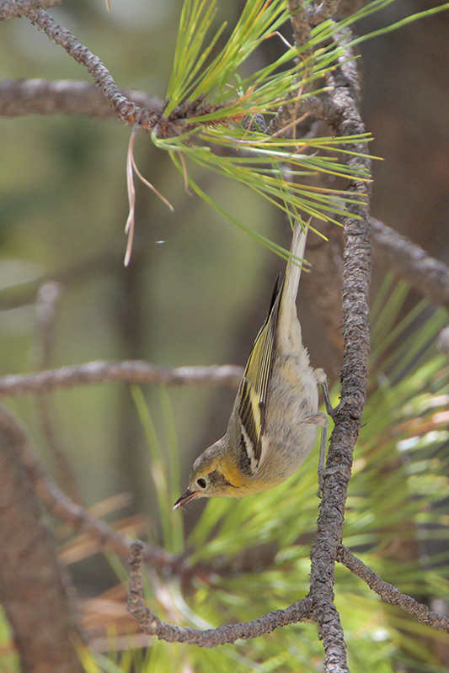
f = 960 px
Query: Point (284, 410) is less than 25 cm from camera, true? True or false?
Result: False.
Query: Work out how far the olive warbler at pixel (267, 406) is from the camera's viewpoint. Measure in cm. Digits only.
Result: 38.9
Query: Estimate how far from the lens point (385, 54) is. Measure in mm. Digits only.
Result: 529
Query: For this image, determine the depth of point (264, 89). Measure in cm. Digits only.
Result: 27.4
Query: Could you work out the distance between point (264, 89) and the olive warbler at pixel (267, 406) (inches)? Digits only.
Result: 6.0
